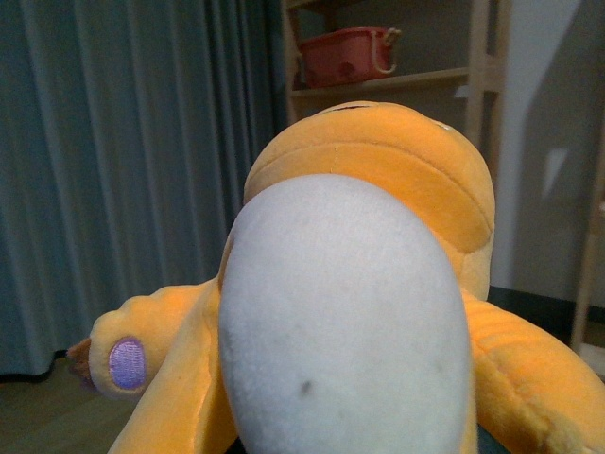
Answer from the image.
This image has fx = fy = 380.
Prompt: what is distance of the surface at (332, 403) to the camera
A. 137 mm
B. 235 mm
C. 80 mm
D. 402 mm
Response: C

